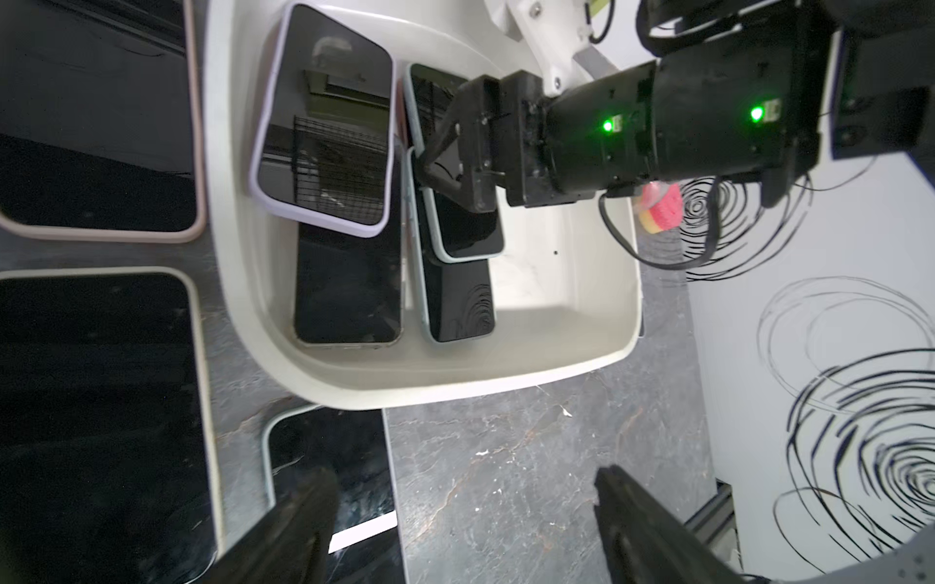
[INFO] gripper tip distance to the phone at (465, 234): 7.7in
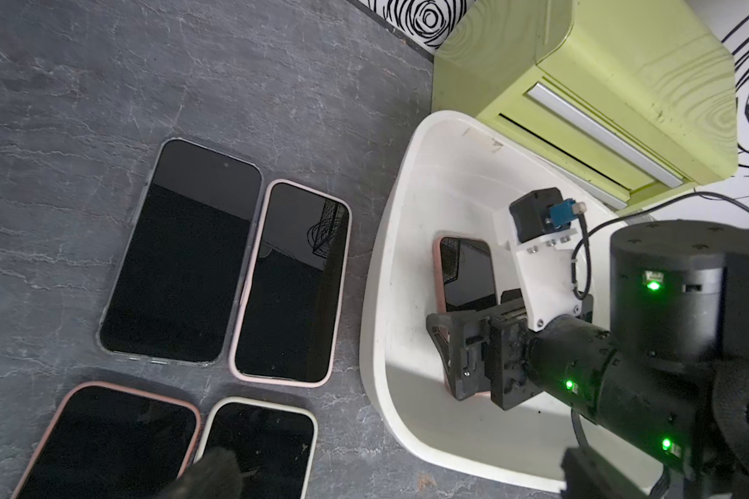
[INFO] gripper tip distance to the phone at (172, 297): 8.5in
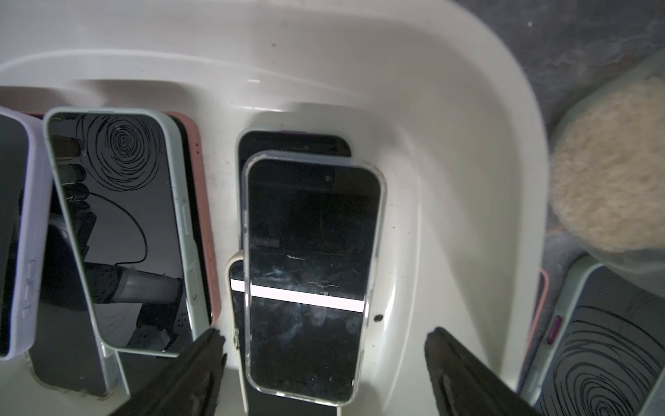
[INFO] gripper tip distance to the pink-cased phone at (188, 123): 5.6in
